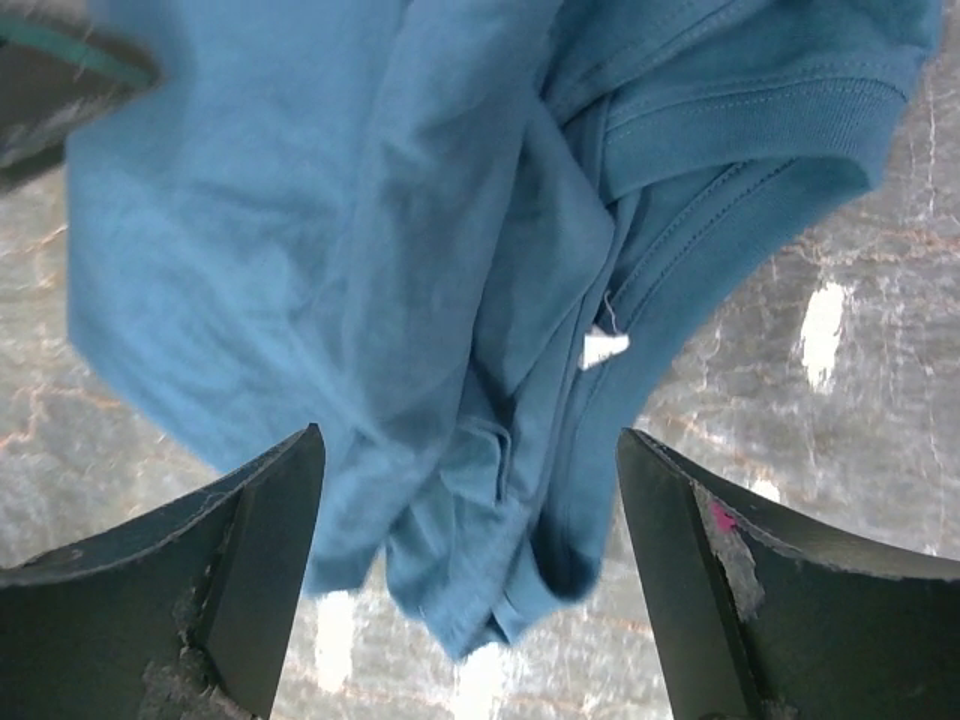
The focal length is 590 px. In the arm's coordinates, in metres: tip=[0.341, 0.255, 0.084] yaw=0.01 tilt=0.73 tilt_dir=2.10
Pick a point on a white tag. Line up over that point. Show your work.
White tag: at (602, 345)
Going straight down, the gripper lands at: (528, 394)
Offset right in the picture ~ 0.020 m
Offset up in the picture ~ 0.016 m
Picture right, in the arm's axes = (cos(yaw), sin(yaw)) = (cos(0.01), sin(0.01)) = (1.000, 0.010)
Picture up, in the arm's axes = (-sin(yaw), cos(yaw)) = (-0.010, 1.000)
Move = offset right * picture right + offset up * picture up = 0.020 * (1.000, 0.010) + 0.016 * (-0.010, 1.000) = (0.020, 0.016) m
New position = tip + move = (0.341, 0.255) + (0.020, 0.016) = (0.361, 0.271) m
Distance to move = sqrt(0.020**2 + 0.016**2) = 0.026 m
Lined up to begin with (within 0.02 m)? 0.026 >= 0.02, so no
